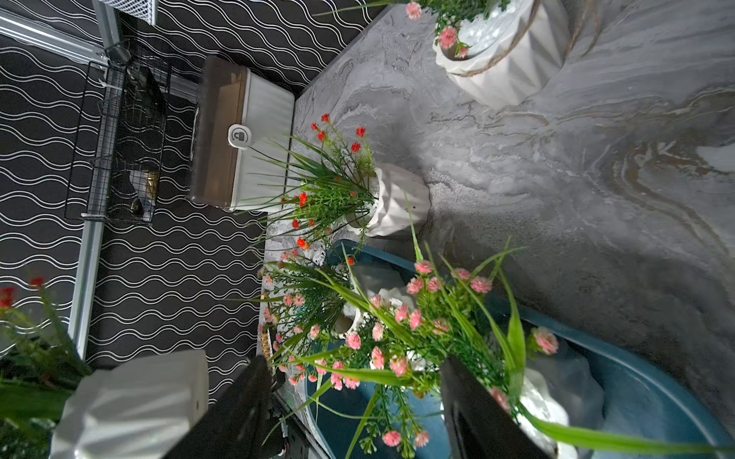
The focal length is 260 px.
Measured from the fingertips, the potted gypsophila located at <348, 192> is 18.4 cm away.
